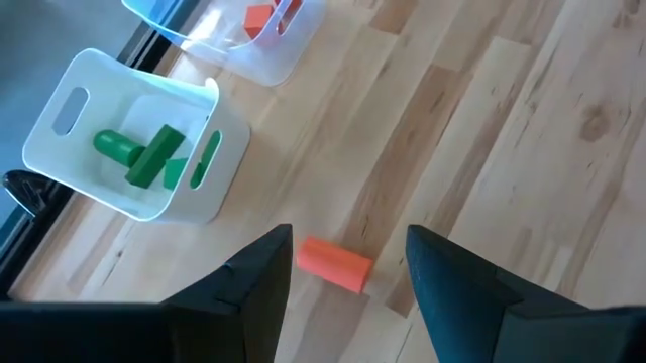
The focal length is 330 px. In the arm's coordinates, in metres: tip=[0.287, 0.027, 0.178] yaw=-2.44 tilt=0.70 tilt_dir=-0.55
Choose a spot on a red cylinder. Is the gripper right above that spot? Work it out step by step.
Red cylinder: at (334, 264)
Going straight down, the gripper lands at: (392, 270)
Error right in the picture ≈ -0.046 m
Error up in the picture ≈ 0.004 m
Picture right, in the arm's axes = (cos(yaw), sin(yaw)) = (cos(-2.44), sin(-2.44)) = (-0.764, -0.645)
Picture up, in the arm's axes = (-sin(yaw), cos(yaw)) = (0.645, -0.764)
Move = error right × picture right + error up × picture up = -0.046 × (-0.764, -0.645) + 0.004 × (0.645, -0.764) = (0.038, 0.027) m
New position = tip + move = (0.287, 0.027) + (0.038, 0.027) = (0.325, 0.054) m
Length of the move = √(0.038² + 0.027²) = 0.047 m
Lined up (within 0.02 m)? 0.047 ≥ 0.02, so no
